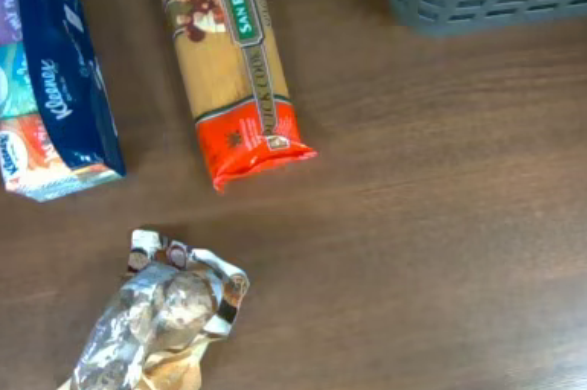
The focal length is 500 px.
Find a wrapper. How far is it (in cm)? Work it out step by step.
Position in the image: (173, 306)
Endpoints: (92, 333), (197, 389)
Size in pixels = √((197 - 92)² + (389 - 333)²) = 119 px
True size ≈ 8.9 cm
Distance from the camera = focal length × true size / size in pixels = 500 × 8.9 / 119 = 37.4 cm
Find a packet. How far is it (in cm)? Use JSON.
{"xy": [58, 151], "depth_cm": 35.7}
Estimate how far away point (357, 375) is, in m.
0.42
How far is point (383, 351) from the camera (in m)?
0.43
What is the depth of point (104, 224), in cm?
41.5
